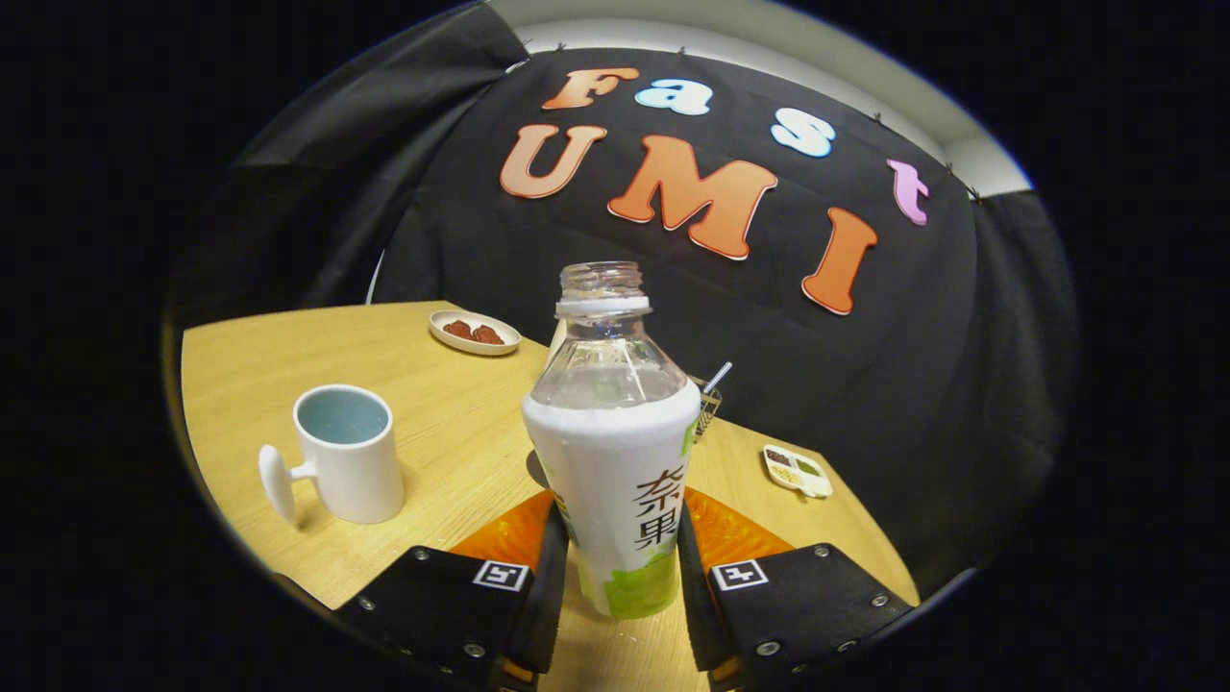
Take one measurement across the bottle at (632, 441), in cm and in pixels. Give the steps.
Actual size ~ 4.9 cm
Endpoints: (527, 428), (689, 449)
Size in the image = sqrt((689 - 527)**2 + (449 - 428)**2) = 163 px
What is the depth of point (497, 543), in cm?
8.7
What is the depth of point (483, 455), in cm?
27.6
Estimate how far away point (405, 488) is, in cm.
19.2
